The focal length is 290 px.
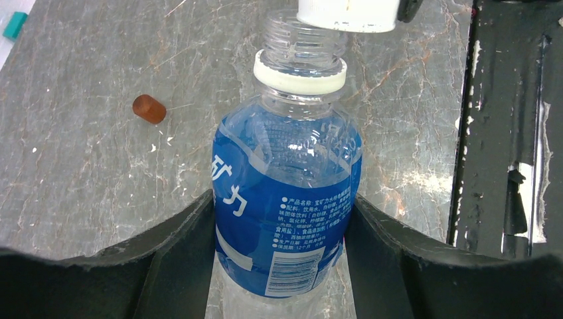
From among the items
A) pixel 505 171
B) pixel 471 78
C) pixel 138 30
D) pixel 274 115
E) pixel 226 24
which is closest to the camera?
pixel 274 115

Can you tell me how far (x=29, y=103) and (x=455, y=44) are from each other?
604mm

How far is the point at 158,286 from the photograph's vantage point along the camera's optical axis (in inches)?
2.81

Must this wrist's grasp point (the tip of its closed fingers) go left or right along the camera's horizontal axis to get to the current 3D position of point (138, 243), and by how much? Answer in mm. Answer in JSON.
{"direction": "left", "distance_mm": 40}

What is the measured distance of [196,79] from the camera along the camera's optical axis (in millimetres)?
383

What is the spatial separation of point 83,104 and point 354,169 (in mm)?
455

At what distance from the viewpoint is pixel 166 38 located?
41.5 centimetres

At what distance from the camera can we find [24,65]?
1.544 feet

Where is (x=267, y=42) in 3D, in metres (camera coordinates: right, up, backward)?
(-0.006, 0.036, -0.087)

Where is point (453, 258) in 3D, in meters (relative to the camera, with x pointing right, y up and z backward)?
(0.039, -0.023, -0.066)

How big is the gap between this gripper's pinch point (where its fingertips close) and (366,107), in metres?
0.208

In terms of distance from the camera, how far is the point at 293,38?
0.270ft

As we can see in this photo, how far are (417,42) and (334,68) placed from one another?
292 millimetres

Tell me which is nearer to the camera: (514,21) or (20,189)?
(514,21)

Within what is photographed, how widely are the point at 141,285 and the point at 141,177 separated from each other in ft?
1.096

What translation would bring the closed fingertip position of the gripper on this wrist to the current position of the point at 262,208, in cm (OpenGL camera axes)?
(-0.6, 0.2, 4.9)

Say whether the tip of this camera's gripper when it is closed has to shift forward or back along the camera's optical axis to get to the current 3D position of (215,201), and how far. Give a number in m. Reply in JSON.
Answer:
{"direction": "back", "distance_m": 0.028}

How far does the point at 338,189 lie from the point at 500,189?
0.821 ft

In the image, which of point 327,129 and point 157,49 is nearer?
point 327,129

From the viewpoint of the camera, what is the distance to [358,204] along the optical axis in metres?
0.120

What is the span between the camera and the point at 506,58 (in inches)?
11.75

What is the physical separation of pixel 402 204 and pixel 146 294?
26.5cm

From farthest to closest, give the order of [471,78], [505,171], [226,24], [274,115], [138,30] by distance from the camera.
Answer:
[138,30], [226,24], [471,78], [505,171], [274,115]

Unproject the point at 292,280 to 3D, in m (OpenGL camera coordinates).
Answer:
(0.003, -0.050, -0.120)

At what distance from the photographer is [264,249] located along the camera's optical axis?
0.358 feet

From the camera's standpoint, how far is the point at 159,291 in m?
0.072

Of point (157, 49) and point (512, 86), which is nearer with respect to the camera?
point (512, 86)
